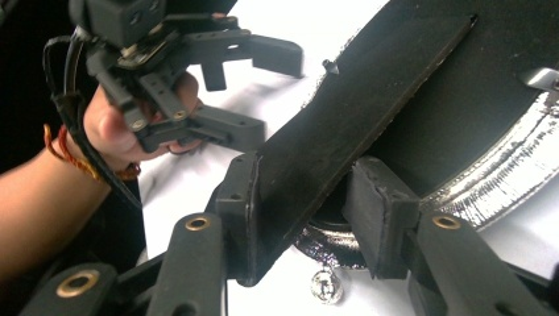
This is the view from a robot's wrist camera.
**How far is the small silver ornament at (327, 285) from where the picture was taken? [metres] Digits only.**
0.117

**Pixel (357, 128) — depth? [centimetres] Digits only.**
9.2

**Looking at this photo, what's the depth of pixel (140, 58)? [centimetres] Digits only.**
18.0

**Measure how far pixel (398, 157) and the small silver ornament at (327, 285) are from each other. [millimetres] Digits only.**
59

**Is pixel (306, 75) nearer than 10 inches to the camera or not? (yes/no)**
yes

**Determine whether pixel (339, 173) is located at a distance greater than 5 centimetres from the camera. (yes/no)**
yes

